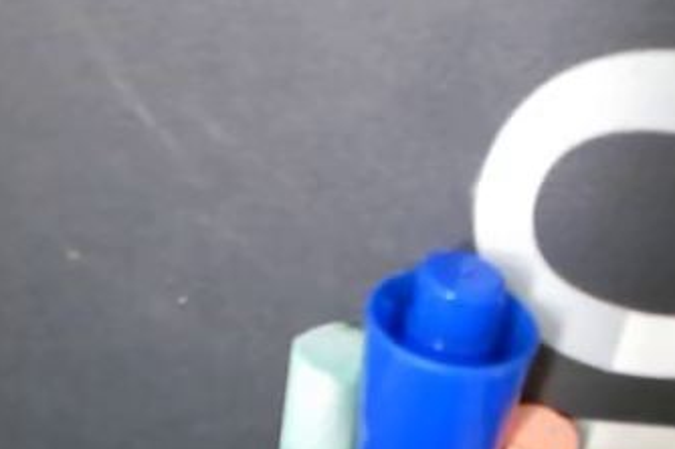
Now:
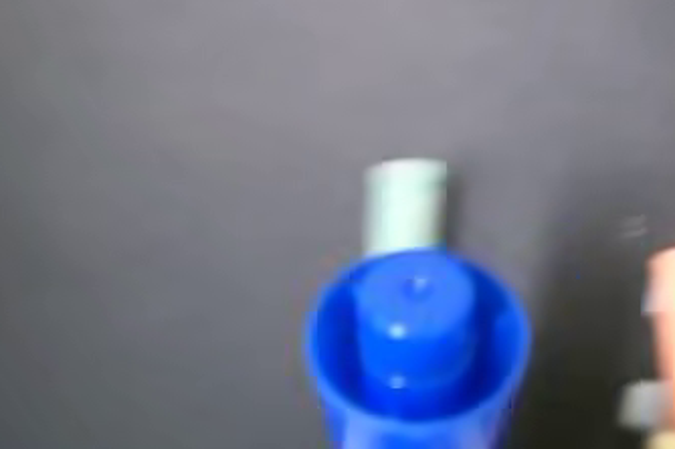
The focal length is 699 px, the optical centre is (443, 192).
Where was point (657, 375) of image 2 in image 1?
out of view
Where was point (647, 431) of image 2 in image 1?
out of view
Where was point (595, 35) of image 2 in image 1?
[358, 132]
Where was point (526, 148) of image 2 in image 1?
[280, 263]
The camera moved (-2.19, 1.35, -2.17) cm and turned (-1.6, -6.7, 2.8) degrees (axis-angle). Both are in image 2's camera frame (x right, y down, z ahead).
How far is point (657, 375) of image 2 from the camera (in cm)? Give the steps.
In image 1: out of view, so can't triangulate
Depth ≈ 11.9 cm
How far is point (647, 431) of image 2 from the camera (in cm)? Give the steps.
In image 1: out of view, so can't triangulate
Depth ≈ 12.4 cm
